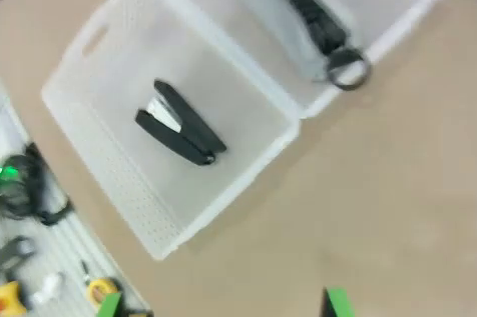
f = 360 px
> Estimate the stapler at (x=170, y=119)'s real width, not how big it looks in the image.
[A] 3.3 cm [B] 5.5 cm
[B]
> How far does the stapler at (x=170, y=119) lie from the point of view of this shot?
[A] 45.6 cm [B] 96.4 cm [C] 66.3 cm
[A]
